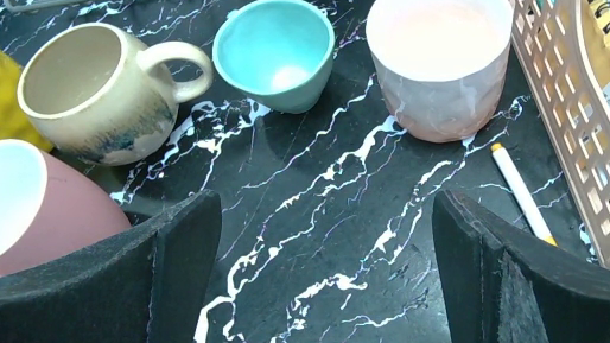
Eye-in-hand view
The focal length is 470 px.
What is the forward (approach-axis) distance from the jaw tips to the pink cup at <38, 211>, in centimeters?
The pink cup at <38, 211>: 5.8 cm.
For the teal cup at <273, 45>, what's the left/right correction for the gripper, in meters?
Around 0.053 m to the left.
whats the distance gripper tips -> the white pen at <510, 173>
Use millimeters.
Looks like 199 mm.
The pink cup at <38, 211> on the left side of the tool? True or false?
true
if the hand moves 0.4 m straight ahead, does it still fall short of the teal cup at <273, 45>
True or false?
false
